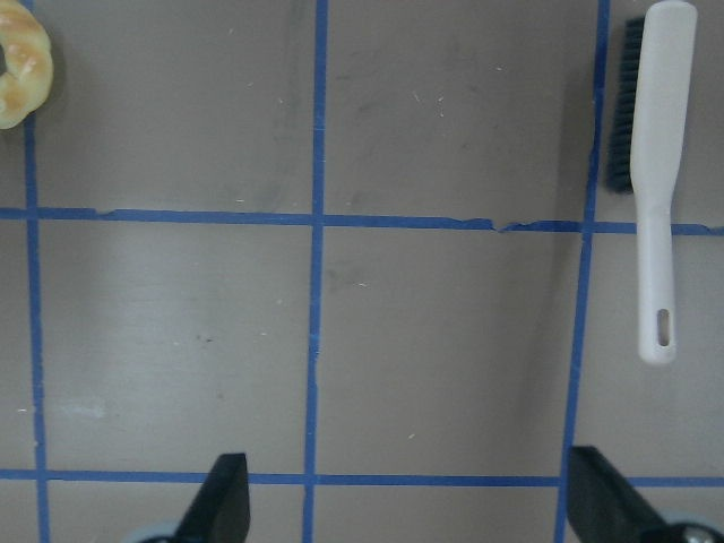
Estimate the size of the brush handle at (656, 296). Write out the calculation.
Real span ≈ 11.9 cm
Edges: (655, 207), (658, 363)
Span in pixels = √((658 - 655)² + (363 - 207)²) = 156 px
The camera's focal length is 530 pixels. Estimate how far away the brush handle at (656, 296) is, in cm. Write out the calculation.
Depth = focal length × real span / span in pixels = 530 × 11.9 / 156 = 40.4 cm
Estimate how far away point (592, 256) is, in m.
0.465
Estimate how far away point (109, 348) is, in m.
0.464
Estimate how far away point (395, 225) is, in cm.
45.7
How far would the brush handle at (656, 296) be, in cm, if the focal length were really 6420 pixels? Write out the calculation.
Depth = focal length × real span / span in pixels = 6420 × 11.9 / 156 = 489.7 cm
